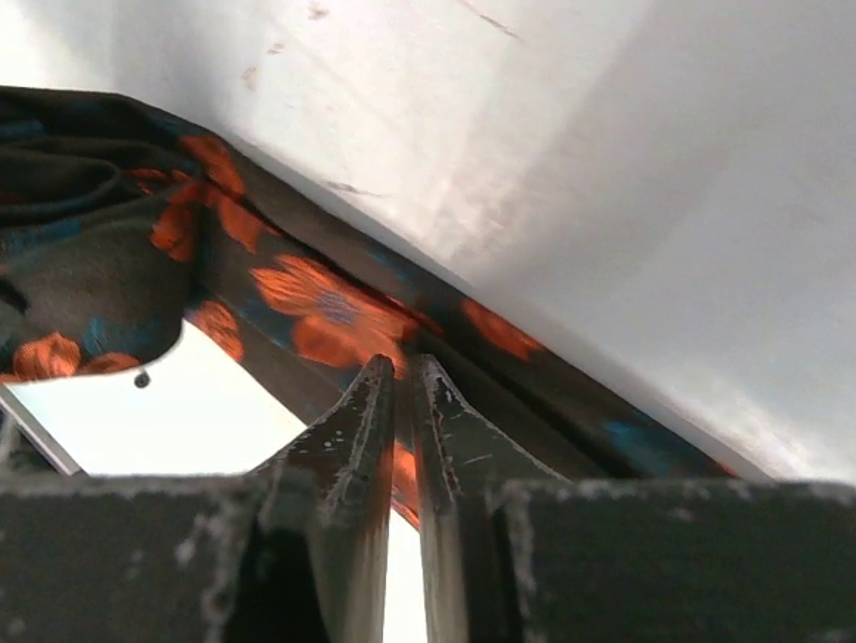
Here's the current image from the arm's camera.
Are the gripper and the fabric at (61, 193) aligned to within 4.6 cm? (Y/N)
N
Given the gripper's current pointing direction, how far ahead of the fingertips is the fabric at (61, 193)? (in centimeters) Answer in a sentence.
For the fingertips to be even with the fabric at (61, 193), the arm must advance 3.0 cm.
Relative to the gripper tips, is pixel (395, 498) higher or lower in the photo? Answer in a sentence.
In the photo, pixel (395, 498) appears lower than the gripper tips.
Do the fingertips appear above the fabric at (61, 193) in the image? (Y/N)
N.
